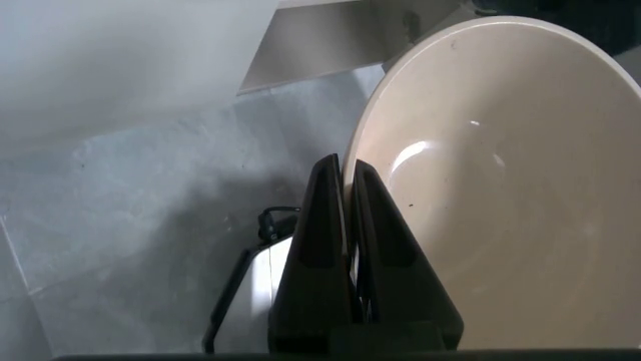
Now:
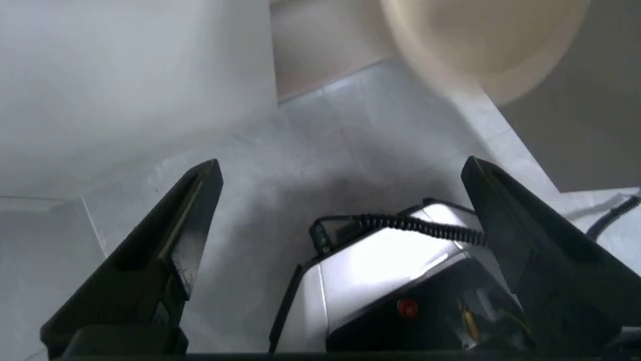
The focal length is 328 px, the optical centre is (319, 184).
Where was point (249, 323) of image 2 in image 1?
[176, 311]
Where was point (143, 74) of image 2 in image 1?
[140, 51]
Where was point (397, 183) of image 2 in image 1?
hidden
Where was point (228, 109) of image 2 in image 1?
[191, 95]
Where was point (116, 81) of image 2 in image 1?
[112, 53]
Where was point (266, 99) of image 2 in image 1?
[228, 92]
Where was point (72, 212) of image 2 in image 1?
out of view
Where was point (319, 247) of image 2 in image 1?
[267, 234]
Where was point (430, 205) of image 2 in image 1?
hidden
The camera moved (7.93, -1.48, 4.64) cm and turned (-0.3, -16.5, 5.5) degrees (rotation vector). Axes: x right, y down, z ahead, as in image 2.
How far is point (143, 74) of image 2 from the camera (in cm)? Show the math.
Match in image 1: (140, 51)
Lens distortion: small
With the camera's turn undone = (140, 51) rotated by (0.3, 16.5, -5.5) degrees = (238, 75)
Disparity in x = 238 - 143 = 95 px
Pixels from centre = 238 - 319 = -81 px
Depth = (focal length * move right - pixels from centre * move ahead) / disparity = (328 * 7.93 - (-81) * 4.64) / 95 = (2601.04 - (-375.84)) / 95 = 2976.88 / 95 = 31.3 cm
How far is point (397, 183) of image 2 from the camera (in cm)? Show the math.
Match in image 1: hidden, so can't triangulate
Estimated depth ≈ 74.4 cm
